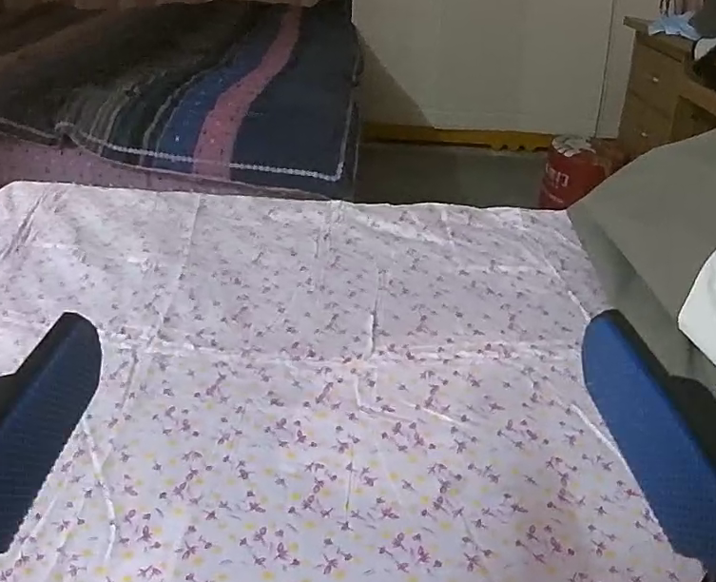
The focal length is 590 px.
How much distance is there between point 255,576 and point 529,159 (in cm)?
256.0

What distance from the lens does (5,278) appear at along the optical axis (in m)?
0.36

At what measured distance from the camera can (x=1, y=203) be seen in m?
0.45

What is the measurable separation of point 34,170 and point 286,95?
66.2 cm

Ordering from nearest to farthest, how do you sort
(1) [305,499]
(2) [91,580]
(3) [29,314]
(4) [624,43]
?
(2) [91,580] < (1) [305,499] < (3) [29,314] < (4) [624,43]

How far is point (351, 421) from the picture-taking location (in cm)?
29.3

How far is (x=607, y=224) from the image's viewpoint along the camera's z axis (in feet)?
1.16

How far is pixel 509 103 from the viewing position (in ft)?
8.38

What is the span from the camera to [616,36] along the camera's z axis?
2362 mm

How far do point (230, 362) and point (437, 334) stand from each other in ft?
0.40

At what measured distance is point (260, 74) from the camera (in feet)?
5.17

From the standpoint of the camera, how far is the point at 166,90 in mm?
1389

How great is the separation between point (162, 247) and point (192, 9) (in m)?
2.59

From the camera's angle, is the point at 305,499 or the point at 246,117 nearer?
the point at 305,499

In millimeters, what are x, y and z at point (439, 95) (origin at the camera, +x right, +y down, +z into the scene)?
(377, -875, 2543)

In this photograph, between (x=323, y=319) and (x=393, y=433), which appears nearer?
(x=393, y=433)

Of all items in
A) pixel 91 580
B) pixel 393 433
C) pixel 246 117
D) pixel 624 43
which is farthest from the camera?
pixel 624 43

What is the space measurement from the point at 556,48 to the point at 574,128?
1.345ft

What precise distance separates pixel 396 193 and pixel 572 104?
1054 mm

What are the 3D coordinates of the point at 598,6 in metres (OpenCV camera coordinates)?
(1.123, -1.240, 2.290)

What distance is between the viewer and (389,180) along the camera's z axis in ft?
7.54

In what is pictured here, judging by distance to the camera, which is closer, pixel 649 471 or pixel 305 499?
pixel 649 471

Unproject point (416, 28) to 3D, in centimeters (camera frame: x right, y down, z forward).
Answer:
(26.3, -113.7, 237.9)
